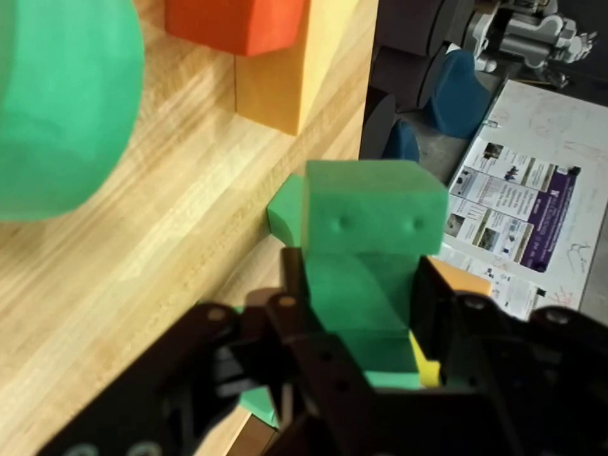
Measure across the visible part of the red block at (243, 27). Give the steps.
Physical size ~ 5.0 cm
Edge pixels: (166, 27), (299, 27)
Size in pixels = 299 - 166 = 133 px
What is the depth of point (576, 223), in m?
3.70
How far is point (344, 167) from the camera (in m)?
0.16
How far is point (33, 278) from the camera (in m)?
0.17
